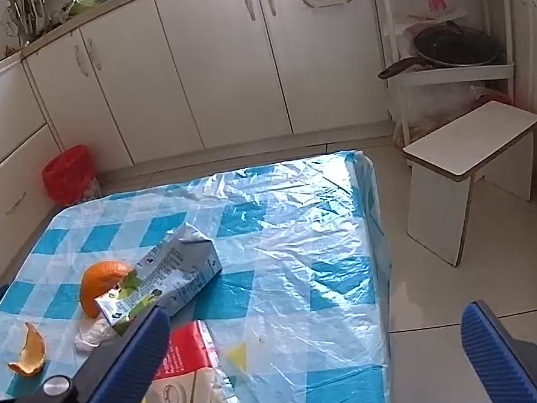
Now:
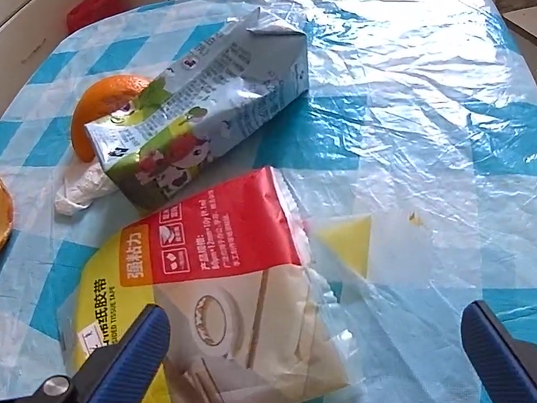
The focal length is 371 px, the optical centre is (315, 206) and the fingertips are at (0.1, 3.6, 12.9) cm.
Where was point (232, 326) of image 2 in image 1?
[181, 397]
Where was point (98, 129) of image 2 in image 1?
[103, 301]
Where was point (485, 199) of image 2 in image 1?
[314, 324]
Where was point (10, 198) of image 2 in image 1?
[42, 339]
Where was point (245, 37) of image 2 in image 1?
[179, 244]
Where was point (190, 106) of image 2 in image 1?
[152, 288]
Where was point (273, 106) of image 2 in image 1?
[199, 284]
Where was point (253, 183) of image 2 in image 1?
[189, 329]
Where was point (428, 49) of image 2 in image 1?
[296, 228]
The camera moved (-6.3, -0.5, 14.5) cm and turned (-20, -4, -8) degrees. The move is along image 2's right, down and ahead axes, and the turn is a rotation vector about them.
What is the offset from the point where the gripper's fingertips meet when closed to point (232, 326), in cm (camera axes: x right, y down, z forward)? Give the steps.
Same point in image 1: (181, 397)
Lens distortion: too large to triangulate
Depth ≈ 12.4 cm
Right of the camera ≈ -3.0 cm
Down from the camera ≈ 4.2 cm
Offset = (right, down, depth) - fingertips = (-3.0, 4.2, 12.4) - (0.1, 3.6, 12.9) = (-3.1, 0.6, -0.5) cm
Would the fingertips close on that exact spot? maybe
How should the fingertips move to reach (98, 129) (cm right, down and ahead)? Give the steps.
Same point in image 1: (103, 301)
Lens distortion: too large to triangulate
Depth ≈ 16.2 cm
Right of the camera ≈ -11.0 cm
Down from the camera ≈ -3.9 cm
Offset = (right, down, depth) - fingertips = (-11.0, -3.9, 16.2) - (0.1, 3.6, 12.9) = (-11.1, -7.5, 3.3) cm
Would the fingertips close on that exact spot? no
